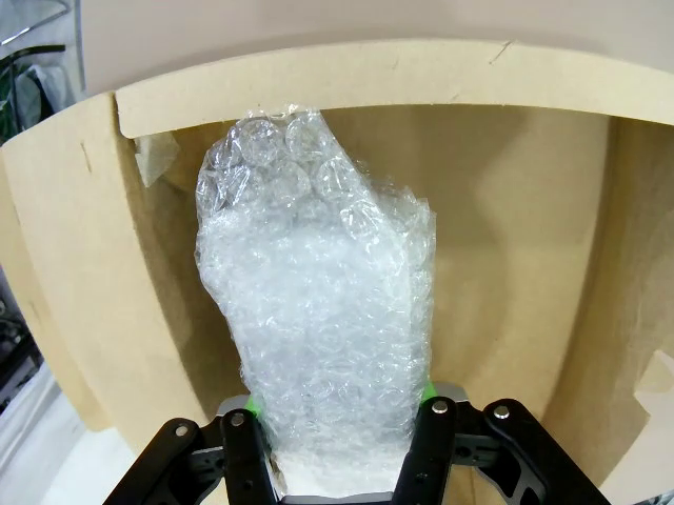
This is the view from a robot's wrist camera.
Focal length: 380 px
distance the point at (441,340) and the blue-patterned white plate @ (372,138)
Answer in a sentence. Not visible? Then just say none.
none
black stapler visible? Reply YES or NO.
NO
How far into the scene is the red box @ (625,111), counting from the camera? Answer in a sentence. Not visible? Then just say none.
none
